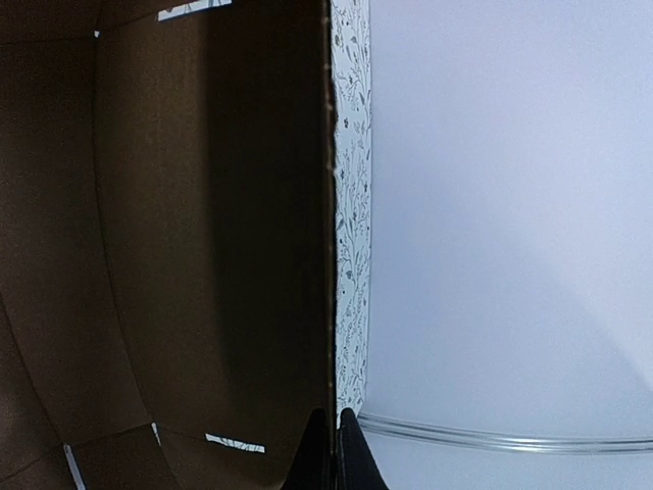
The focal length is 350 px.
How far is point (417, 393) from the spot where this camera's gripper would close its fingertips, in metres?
0.703

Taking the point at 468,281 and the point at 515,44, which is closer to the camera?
the point at 515,44

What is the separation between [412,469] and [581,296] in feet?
1.623

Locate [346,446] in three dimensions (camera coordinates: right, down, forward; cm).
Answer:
(0.4, 4.7, 7.0)

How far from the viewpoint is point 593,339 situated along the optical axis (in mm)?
538

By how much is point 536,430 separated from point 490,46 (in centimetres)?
80.9

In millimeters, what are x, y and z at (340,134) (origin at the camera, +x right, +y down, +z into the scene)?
(16, -145, 449)

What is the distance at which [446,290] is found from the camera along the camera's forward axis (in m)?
0.628

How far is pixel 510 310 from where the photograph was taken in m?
0.592

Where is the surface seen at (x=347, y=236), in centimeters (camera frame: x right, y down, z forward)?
(2.9, -1.0, 51.8)

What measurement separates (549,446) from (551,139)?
67.4cm

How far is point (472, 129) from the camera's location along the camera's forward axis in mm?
538

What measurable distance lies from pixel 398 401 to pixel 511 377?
0.858 ft

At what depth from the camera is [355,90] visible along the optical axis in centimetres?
49.3

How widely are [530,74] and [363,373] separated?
67.3cm

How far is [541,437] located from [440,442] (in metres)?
0.250

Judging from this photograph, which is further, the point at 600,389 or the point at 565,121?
the point at 600,389

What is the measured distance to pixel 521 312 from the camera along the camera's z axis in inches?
22.99

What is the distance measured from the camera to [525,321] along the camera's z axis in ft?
1.919

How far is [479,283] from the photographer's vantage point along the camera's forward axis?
1.975ft

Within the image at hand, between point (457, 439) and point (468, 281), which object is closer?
point (468, 281)

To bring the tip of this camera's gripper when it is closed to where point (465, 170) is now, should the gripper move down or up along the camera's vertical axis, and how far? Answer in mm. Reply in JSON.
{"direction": "up", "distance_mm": 177}

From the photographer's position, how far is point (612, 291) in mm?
504

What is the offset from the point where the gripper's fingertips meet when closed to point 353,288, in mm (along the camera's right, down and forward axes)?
(41, 22, 481)
